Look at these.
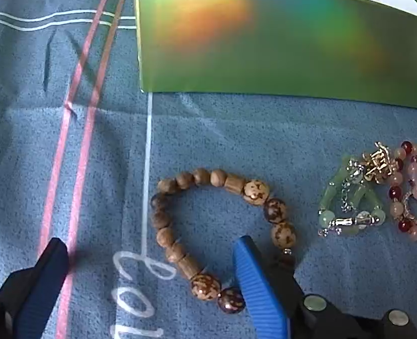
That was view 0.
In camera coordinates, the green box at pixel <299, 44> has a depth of 0.145 metres.
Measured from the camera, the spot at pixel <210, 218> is 0.136 metres away.
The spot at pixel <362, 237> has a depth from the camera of 0.142 metres.
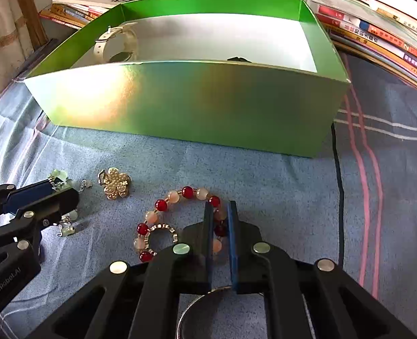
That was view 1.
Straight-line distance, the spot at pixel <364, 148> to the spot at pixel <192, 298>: 0.177 metres.
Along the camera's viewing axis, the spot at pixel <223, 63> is 0.094 metres out.
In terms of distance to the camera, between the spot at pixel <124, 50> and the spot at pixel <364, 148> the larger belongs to the spot at pixel <124, 50>.
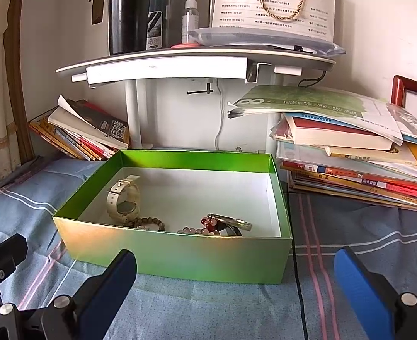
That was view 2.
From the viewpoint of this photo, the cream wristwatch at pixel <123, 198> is 0.355 metres away.
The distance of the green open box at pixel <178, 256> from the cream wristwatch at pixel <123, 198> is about 0.164 metres.
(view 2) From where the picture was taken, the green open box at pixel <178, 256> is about 0.235 metres away.
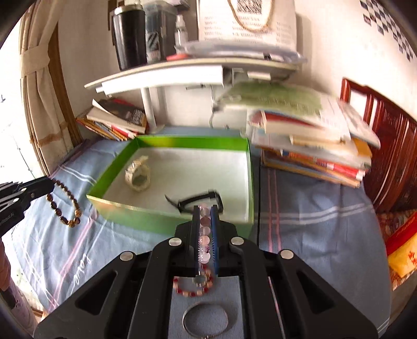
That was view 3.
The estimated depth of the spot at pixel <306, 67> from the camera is 0.359 metres.
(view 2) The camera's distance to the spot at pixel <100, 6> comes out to 0.519 metres.
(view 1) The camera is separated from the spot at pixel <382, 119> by 0.156 metres.
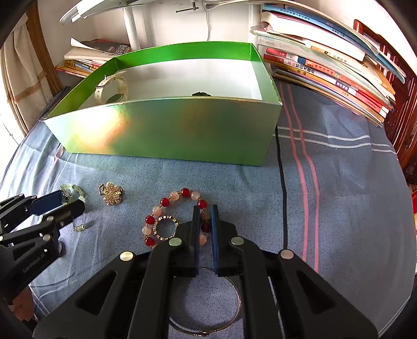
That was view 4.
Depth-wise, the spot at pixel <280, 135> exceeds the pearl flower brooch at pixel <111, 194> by 0.043 metres.
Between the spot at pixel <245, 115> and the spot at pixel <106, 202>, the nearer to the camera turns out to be the spot at pixel <245, 115>.
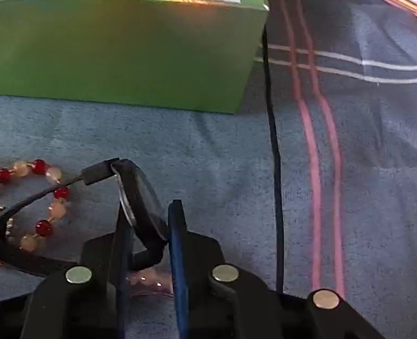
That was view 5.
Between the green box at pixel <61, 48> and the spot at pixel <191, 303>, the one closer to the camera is the spot at pixel <191, 303>.
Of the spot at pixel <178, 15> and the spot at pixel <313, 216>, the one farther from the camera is the spot at pixel <313, 216>.
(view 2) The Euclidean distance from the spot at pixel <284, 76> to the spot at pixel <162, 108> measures 0.330 metres.
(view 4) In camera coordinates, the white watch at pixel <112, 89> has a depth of 0.208 metres.
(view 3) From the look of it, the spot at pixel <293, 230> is 0.235 metres from the camera.
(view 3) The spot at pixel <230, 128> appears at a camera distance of 0.569 metres.
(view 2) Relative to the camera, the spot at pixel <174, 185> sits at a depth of 0.433 metres.
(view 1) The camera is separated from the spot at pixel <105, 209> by 0.141 metres.
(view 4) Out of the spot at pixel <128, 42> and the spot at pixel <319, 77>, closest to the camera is the spot at pixel <319, 77>.
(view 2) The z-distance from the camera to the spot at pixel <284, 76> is 0.474 metres.
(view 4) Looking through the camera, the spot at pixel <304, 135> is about 0.173 metres away.
